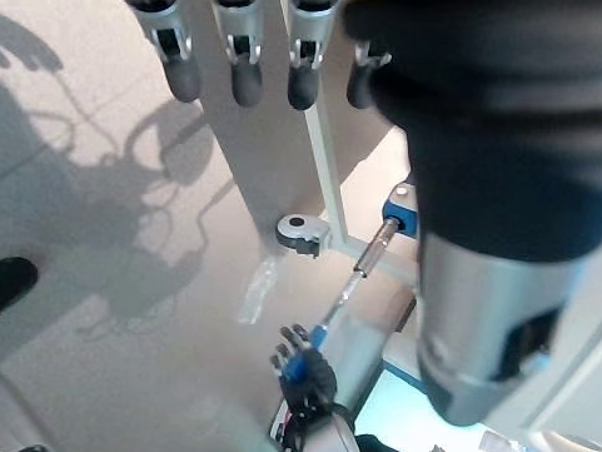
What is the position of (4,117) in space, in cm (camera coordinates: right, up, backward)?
(-36.0, 13.2, -46.7)

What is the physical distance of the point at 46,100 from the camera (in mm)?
495

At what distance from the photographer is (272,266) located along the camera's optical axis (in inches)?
41.71

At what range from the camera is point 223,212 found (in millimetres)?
825

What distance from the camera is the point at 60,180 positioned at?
21.57 inches

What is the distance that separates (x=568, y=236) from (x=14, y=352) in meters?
0.733

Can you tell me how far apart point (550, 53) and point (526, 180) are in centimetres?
2.1

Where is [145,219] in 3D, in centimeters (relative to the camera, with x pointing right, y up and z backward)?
(-27.2, 1.1, -67.6)

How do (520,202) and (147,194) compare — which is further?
(147,194)

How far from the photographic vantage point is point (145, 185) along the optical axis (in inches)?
25.67

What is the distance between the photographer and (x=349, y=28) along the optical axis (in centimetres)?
7.8

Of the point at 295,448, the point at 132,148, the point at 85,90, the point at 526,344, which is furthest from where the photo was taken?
the point at 132,148

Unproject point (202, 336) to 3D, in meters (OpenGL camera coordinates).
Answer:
(-0.239, -0.266, -0.927)

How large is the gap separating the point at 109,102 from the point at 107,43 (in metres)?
0.076

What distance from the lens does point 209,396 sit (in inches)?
41.66

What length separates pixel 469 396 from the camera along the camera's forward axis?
11.4 cm

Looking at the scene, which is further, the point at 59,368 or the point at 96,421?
the point at 96,421

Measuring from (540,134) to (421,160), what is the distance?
0.021m

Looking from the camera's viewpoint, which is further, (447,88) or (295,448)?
(295,448)

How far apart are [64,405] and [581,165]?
0.849 metres

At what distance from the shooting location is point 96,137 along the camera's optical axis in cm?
56.0

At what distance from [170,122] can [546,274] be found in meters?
0.645

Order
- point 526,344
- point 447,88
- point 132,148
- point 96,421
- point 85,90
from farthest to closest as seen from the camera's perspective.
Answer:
point 96,421
point 132,148
point 85,90
point 526,344
point 447,88
